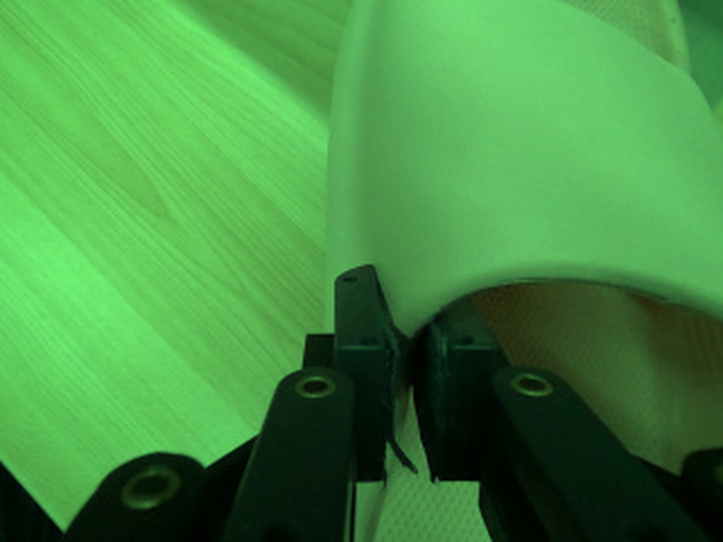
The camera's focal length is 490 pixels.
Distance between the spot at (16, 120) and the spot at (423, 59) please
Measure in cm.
23.1cm
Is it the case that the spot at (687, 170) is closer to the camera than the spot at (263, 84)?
yes
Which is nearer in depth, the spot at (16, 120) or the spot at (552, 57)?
the spot at (552, 57)
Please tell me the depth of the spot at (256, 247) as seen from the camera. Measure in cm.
21.9cm
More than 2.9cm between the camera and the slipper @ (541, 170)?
yes
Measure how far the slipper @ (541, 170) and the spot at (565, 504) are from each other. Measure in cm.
4.2cm
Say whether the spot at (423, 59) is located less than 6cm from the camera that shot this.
no
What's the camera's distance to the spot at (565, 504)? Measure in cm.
5.0cm
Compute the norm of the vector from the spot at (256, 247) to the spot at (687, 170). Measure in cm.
17.5cm
